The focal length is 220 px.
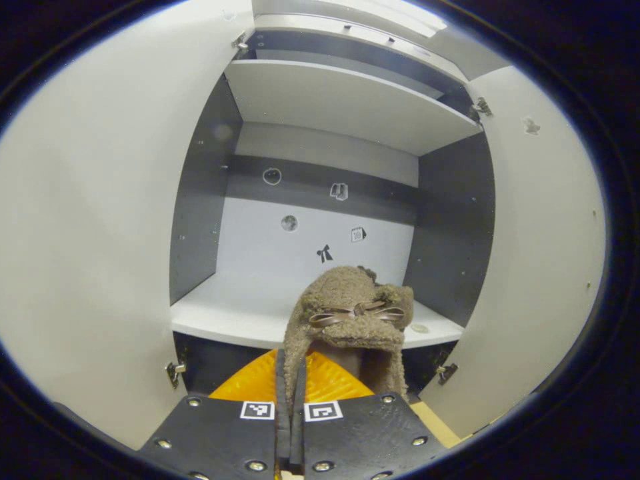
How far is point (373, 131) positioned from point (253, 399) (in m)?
0.589

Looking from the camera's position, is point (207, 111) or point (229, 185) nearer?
point (207, 111)

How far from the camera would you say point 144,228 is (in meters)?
0.153

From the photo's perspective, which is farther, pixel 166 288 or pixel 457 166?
pixel 457 166

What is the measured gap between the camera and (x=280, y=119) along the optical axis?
44.9 centimetres

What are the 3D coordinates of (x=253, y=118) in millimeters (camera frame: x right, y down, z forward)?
(-154, -354, 442)

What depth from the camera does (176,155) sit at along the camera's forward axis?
7.29 inches

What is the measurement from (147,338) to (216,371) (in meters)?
0.260

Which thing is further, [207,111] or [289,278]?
[289,278]

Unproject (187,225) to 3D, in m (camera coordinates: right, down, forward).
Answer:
(-0.204, -0.026, 0.283)

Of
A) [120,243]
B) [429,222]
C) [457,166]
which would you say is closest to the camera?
[120,243]

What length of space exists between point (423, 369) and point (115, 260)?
0.569 meters

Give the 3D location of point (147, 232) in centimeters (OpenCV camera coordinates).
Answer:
(-16.7, -0.9, 15.8)

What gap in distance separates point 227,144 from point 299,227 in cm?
27.8

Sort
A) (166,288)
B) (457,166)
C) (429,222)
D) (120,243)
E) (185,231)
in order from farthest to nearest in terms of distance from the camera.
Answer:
(429,222)
(457,166)
(185,231)
(166,288)
(120,243)

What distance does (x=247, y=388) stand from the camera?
0.249 ft

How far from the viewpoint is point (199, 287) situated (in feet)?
1.167

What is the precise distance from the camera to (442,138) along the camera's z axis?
0.416 m

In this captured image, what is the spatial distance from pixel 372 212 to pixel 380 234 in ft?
0.226

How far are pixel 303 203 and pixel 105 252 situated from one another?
0.442 meters

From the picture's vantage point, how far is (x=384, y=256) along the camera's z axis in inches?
22.06

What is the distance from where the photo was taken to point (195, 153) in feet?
0.841

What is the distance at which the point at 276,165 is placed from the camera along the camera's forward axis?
485 mm
